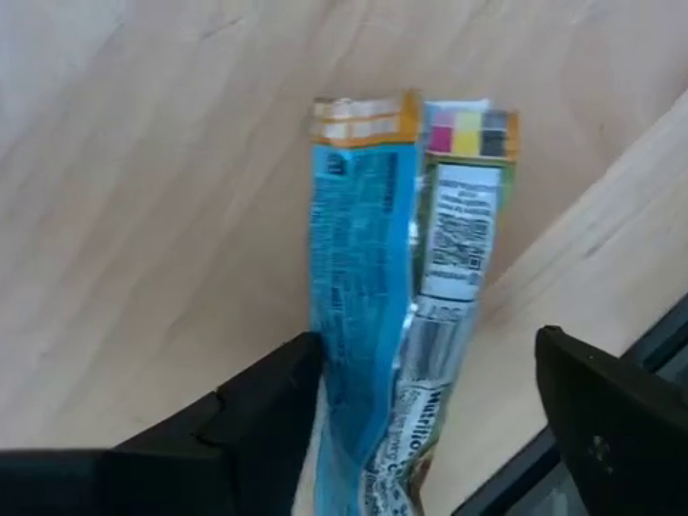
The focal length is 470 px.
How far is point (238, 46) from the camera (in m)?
0.089
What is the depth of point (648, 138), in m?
0.110
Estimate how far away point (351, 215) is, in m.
0.092
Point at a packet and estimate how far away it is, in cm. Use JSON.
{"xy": [413, 158], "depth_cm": 8.7}
